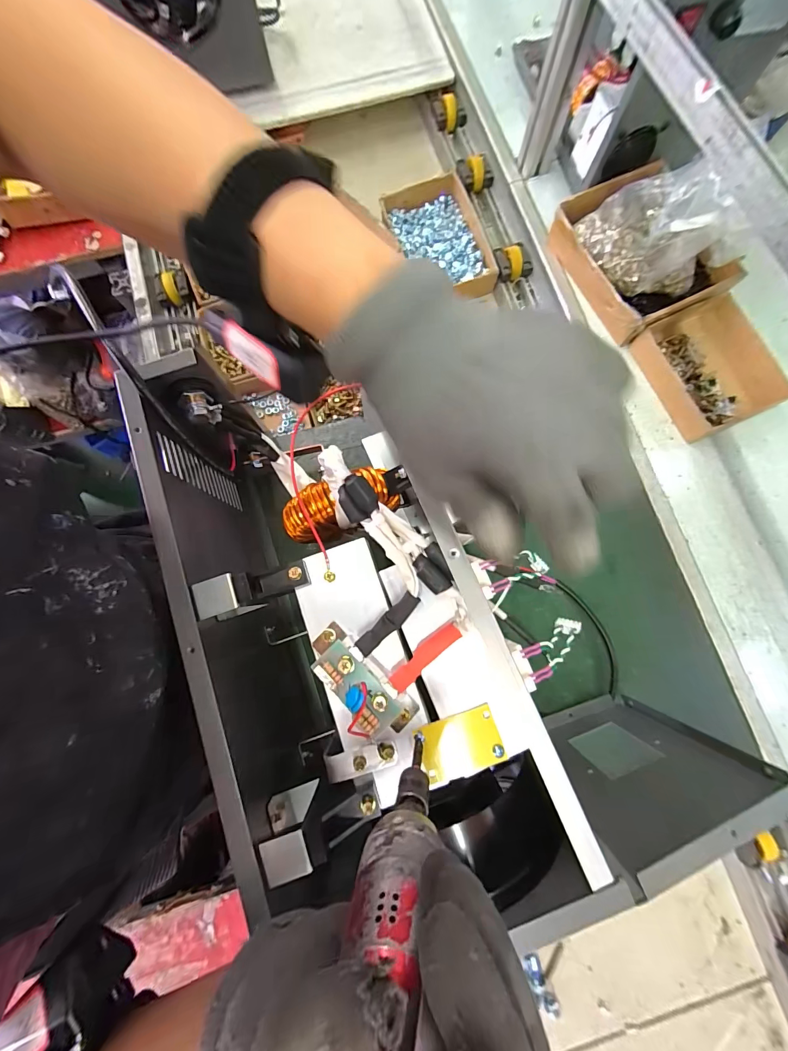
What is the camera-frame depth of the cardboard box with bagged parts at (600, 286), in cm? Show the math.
Edges: (591, 187), (683, 309)
Physical span parallel to the image plane ≈ 20.7 cm
Span in the image = √((683 − 591)² + (309 − 187)²) = 153 px
Focal length ≈ 370 px
Distance from the camera = focal length × physical span ÷ span in the image = 370 × 20.7 ÷ 153 = 50.1 cm
